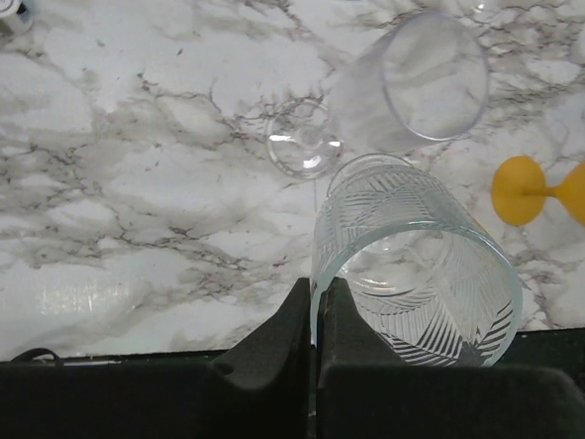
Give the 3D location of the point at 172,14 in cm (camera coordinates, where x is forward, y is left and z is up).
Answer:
(34.7, 9.2, 15.9)

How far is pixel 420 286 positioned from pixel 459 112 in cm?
8.0

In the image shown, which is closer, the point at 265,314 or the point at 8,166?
the point at 8,166

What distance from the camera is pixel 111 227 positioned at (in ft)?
1.141

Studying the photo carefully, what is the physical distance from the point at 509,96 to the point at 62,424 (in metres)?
0.484

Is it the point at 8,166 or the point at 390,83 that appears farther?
the point at 8,166

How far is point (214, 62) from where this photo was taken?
35.7 cm

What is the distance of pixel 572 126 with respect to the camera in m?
0.449

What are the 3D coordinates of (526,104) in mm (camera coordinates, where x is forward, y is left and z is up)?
(432, -248, 123)

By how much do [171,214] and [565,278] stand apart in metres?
0.433

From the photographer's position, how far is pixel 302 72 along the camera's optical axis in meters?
0.374

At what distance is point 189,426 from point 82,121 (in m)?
0.352

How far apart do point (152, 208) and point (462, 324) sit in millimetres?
272

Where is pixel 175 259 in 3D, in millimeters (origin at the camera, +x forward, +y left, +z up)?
(361, 94, -33)

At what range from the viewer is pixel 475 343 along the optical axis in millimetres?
140

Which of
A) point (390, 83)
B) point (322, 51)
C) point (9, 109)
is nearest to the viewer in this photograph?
point (390, 83)

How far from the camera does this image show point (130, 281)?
0.354 m

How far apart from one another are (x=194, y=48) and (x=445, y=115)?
0.240 meters

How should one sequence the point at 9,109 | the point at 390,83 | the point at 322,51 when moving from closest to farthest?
1. the point at 390,83
2. the point at 9,109
3. the point at 322,51

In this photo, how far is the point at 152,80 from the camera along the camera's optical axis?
0.347 m

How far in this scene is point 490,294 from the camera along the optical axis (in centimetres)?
13.9

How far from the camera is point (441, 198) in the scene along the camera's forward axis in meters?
0.145

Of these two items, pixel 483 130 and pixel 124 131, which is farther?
pixel 483 130
